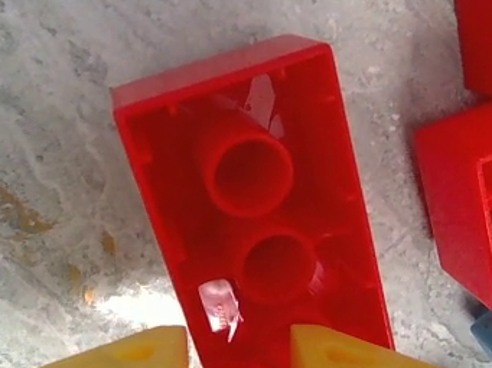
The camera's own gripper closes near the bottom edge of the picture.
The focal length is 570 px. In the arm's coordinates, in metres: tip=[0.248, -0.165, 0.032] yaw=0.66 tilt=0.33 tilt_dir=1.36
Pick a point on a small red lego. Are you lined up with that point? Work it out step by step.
Small red lego: pixel (237, 137)
Where the gripper would land: (229, 338)
Error right in the picture ≈ 0.000 m
Error up in the picture ≈ 0.037 m
Picture right, in the arm's axes = (cos(yaw), sin(yaw)) = (cos(0.66), sin(0.66)) = (0.790, 0.613)
Picture up, in the arm's axes = (-sin(yaw), cos(yaw)) = (-0.613, 0.790)
Move = error right × picture right + error up × picture up = 0.000 × (0.790, 0.613) + 0.037 × (-0.613, 0.790) = (-0.023, 0.029) m
New position = tip + move = (0.248, -0.165) + (-0.023, 0.029) = (0.225, -0.136) m
Length of the move = √((-0.023)² + 0.029²) = 0.037 m
Lined up (within 0.02 m)? 0.037 ≥ 0.02, so no
